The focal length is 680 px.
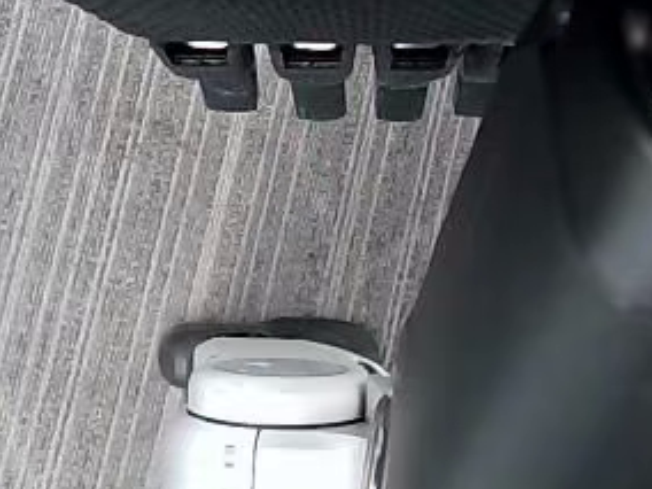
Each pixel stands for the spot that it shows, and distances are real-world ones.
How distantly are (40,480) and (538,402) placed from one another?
0.626 m

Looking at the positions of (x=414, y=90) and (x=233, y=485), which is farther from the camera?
(x=233, y=485)

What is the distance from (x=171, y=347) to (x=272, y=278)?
4.21 inches

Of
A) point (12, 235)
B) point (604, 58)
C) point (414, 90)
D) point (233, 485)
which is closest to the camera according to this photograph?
point (604, 58)

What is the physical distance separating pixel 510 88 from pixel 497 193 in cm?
1.1

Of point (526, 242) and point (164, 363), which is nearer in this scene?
point (526, 242)

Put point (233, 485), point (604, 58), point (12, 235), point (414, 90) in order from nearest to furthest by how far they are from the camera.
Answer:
point (604, 58)
point (414, 90)
point (233, 485)
point (12, 235)

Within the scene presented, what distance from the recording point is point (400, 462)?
0.098 metres

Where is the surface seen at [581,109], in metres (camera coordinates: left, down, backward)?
(-0.022, -0.012, -0.058)

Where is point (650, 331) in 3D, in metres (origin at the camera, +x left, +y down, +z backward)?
(-0.027, 0.007, -0.056)

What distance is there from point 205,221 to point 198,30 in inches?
21.04

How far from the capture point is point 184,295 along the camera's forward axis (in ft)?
2.010

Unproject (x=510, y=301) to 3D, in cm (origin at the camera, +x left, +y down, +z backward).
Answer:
(-1.8, 0.6, -6.6)

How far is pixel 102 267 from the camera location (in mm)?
605

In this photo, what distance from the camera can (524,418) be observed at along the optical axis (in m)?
0.068

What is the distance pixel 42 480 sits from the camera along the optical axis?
601mm

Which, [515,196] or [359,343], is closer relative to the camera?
[515,196]

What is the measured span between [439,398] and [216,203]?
54.9 cm

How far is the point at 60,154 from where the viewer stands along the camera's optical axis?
0.600m

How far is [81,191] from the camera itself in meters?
0.602

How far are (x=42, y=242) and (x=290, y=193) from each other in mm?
218

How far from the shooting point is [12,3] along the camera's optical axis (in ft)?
1.946

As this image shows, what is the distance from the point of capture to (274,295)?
24.43 inches
